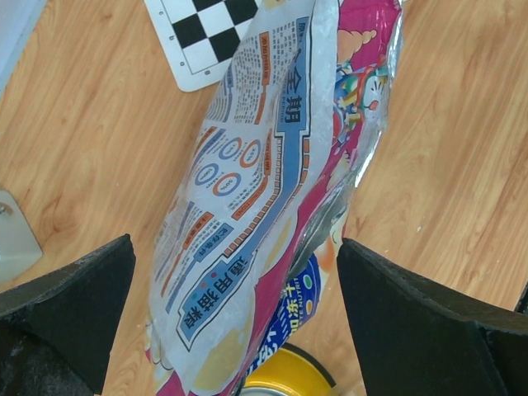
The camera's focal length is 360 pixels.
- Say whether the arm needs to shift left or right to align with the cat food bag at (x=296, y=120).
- right
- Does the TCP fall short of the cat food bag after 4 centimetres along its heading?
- yes
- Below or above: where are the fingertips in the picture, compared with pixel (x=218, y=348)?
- above
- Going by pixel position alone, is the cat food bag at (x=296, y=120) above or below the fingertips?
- above
